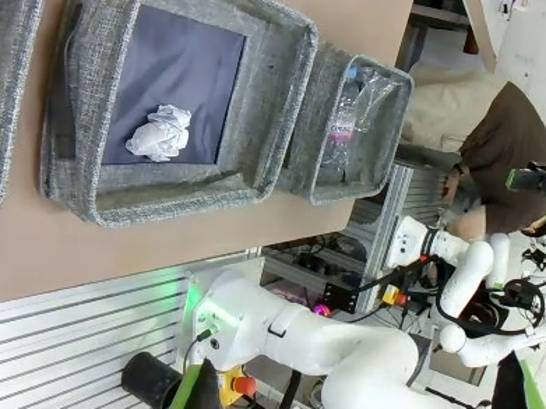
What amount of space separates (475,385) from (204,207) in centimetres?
309.9

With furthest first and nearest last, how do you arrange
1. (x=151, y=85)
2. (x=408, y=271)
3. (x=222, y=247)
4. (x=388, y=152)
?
(x=408, y=271)
(x=388, y=152)
(x=222, y=247)
(x=151, y=85)

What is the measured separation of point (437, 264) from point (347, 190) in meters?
1.207

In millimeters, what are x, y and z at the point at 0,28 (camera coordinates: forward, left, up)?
(314, 198, 128)

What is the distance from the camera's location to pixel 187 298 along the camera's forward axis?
0.907m

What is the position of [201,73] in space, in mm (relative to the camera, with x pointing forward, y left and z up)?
(541, 79, 144)

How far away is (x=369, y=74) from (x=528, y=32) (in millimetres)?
2746

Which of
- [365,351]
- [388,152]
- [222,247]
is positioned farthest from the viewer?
[388,152]

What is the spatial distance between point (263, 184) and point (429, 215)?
1.771 meters

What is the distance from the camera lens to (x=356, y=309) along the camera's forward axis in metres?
1.996

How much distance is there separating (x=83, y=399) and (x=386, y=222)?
4.742 feet

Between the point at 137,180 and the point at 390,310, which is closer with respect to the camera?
the point at 137,180

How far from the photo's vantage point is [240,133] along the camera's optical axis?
621 mm

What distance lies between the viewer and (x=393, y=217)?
6.372 feet

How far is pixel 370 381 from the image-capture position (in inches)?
28.68

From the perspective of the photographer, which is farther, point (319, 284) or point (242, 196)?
point (319, 284)

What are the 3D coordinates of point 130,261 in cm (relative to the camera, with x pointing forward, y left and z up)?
(55.1, 16.0, -6.2)

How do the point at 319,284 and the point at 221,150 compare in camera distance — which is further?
the point at 319,284

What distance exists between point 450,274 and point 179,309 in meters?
1.303

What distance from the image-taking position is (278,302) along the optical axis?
92.2cm

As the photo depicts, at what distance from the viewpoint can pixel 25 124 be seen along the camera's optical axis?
0.387 metres

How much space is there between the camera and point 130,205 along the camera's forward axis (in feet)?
1.473

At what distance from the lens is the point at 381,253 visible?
194.5 cm
